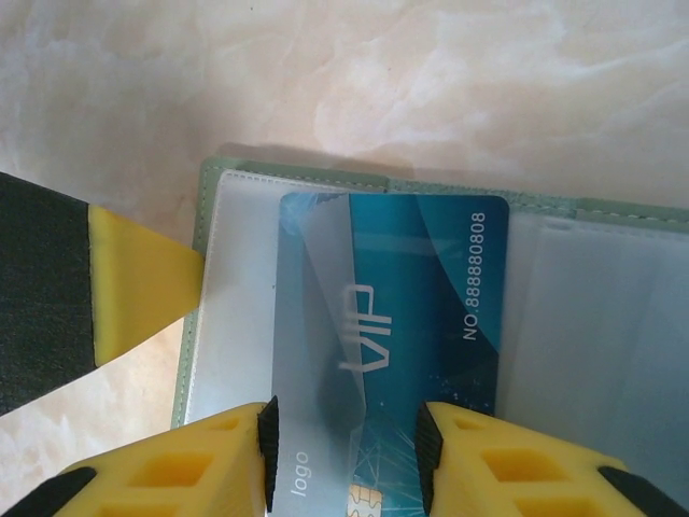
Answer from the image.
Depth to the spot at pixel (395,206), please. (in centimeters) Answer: Around 10.3 centimeters.
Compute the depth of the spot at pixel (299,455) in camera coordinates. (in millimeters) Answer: Around 116 millimeters.
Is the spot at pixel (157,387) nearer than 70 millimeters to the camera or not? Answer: No.
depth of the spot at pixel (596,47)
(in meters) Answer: Around 0.087 meters.
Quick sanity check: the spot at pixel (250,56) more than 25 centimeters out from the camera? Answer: No.
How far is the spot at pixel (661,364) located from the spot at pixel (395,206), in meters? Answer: Around 0.064 meters.
